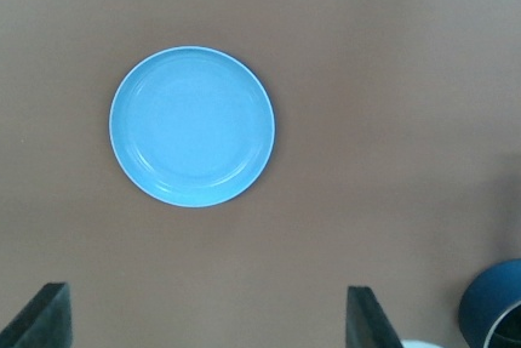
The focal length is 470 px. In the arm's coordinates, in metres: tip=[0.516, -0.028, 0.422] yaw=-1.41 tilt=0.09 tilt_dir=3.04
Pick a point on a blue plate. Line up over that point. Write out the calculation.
Blue plate: at (190, 115)
Going straight down, the gripper lands at: (239, 106)
Gap right in the picture ≈ -0.060 m
Gap up in the picture ≈ -0.010 m
Picture right, in the arm's axes = (cos(yaw), sin(yaw)) = (cos(-1.41), sin(-1.41)) = (0.160, -0.987)
Picture up, in the arm's axes = (-sin(yaw), cos(yaw)) = (0.987, 0.160)
Move = gap right × picture right + gap up × picture up = -0.060 × (0.160, -0.987) + (-0.010) × (0.987, 0.160) = (-0.019, 0.058) m
New position = tip + move = (0.516, -0.028) + (-0.019, 0.058) = (0.497, 0.030) m
Distance to move = √((-0.019)² + 0.058²) = 0.061 m
Lined up before the move (within 0.02 m)? 0.061 ≥ 0.02, so no
